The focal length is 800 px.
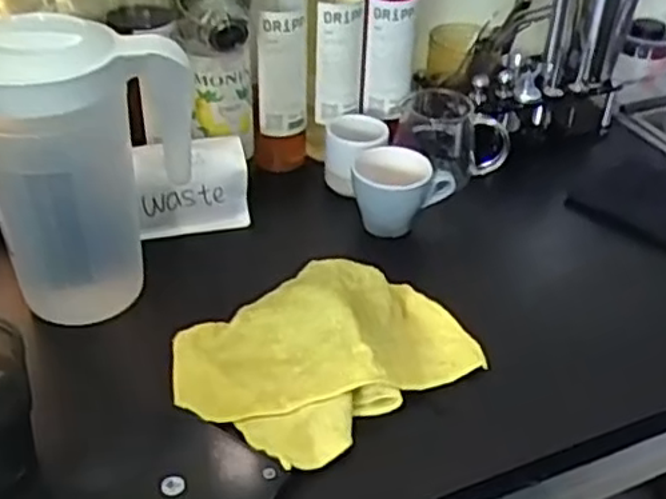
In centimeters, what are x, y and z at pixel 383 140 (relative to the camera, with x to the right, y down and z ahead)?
(5.5, -11.7, 85.8)

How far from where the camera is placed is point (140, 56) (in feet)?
1.90

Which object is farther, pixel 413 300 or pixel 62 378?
pixel 413 300

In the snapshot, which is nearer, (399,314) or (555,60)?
(399,314)

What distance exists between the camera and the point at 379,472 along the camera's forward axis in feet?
1.91

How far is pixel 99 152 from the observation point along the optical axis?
2.072 feet

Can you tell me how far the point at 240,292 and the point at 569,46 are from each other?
568mm

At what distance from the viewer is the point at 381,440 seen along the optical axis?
23.97 inches

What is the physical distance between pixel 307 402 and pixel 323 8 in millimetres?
396

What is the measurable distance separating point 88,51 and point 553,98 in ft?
2.01

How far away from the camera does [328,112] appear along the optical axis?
0.89 meters

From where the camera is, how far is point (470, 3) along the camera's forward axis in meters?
0.95

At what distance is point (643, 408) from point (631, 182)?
15.25 inches

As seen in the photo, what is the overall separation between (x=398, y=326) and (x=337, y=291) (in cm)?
7.1

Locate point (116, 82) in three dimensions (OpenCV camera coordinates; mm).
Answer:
(-159, -124, 599)

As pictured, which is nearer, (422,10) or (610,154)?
(422,10)

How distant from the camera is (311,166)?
91.7 cm

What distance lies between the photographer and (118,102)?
24.54 inches

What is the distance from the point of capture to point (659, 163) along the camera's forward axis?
995 millimetres

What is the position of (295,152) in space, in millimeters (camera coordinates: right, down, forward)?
(-42, -109, 906)

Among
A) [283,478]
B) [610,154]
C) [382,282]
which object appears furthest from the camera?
[610,154]

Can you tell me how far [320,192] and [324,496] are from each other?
0.41 m

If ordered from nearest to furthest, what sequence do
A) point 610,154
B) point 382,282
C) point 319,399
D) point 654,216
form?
point 319,399 → point 382,282 → point 654,216 → point 610,154
